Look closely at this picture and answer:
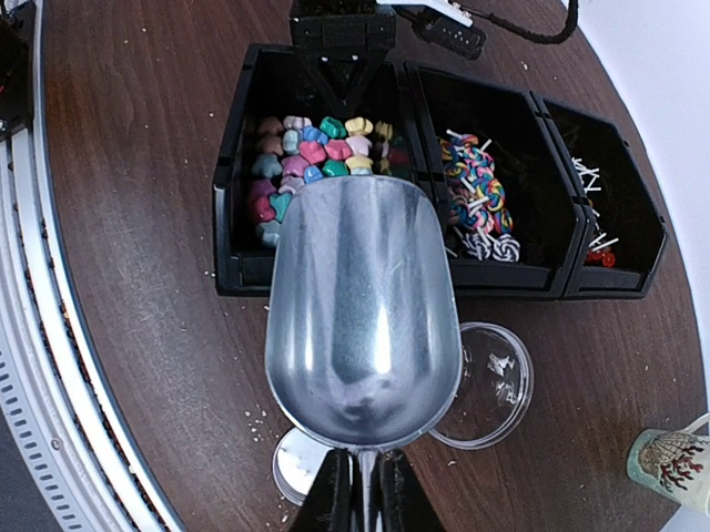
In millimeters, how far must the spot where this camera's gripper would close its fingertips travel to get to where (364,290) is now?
52

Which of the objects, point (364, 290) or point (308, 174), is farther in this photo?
point (308, 174)

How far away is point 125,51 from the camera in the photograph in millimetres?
286

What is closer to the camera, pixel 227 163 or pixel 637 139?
pixel 227 163

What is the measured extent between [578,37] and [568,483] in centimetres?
60.2

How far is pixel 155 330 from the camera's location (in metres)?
0.270

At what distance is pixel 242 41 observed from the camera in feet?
1.027

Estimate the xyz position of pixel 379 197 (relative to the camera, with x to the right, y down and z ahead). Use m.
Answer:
(0.007, -0.023, 0.132)

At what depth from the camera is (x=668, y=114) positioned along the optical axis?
0.381 m

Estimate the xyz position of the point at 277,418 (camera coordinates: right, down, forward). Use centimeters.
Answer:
(-6.7, 12.6, 28.4)

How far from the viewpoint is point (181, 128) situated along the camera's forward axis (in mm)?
292

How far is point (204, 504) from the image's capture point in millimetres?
259

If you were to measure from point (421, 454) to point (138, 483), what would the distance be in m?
0.256

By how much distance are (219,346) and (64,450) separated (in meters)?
0.186

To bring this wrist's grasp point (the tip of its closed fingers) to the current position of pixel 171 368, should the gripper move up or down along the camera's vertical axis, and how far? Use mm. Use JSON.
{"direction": "down", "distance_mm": 30}

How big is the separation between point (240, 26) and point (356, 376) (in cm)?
36.6

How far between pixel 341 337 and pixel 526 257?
23.6cm

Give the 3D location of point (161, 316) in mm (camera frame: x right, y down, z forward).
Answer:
(-160, 43, 272)

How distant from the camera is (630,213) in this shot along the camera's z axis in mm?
303

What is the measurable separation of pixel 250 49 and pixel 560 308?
0.373m

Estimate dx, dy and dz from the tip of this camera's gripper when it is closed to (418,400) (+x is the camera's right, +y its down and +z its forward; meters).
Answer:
(0.014, -0.018, 0.002)

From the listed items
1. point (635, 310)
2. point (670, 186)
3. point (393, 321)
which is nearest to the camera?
point (393, 321)

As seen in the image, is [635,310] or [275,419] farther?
[635,310]

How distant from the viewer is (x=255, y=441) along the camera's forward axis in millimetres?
277

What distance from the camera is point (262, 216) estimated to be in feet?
0.846

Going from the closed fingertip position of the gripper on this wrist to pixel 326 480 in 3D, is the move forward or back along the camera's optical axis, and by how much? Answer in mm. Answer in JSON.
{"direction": "back", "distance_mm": 21}

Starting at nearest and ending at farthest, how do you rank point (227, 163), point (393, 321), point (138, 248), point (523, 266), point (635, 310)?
point (393, 321)
point (227, 163)
point (523, 266)
point (138, 248)
point (635, 310)
